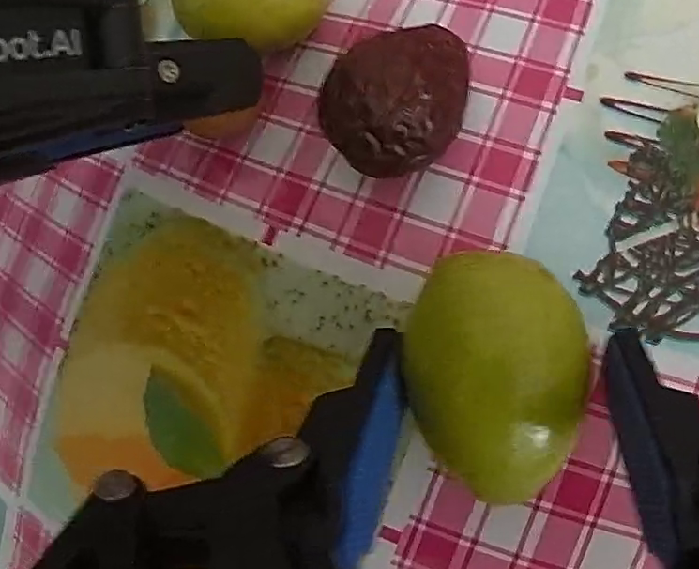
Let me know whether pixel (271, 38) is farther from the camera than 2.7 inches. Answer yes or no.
yes
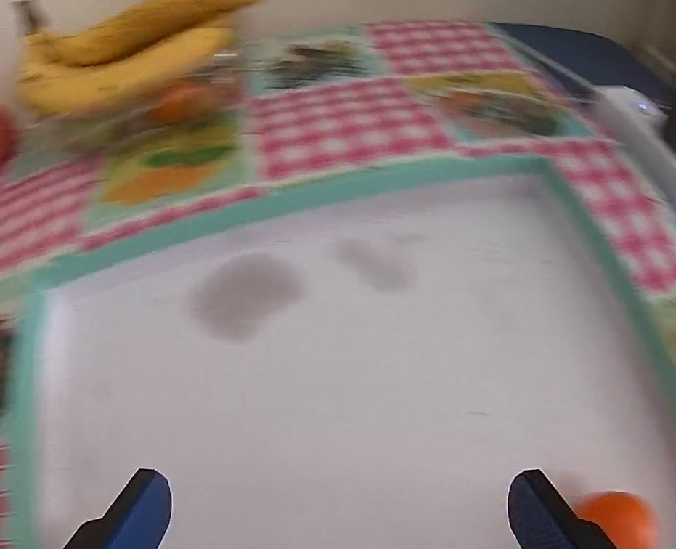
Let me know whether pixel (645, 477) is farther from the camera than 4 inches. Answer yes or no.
yes
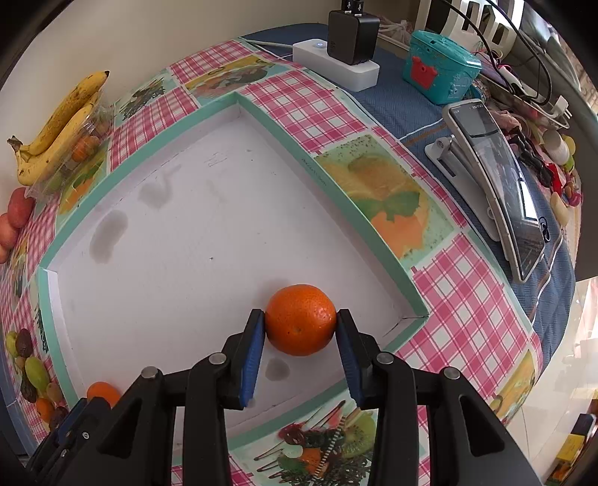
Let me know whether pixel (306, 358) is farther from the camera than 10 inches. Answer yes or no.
no
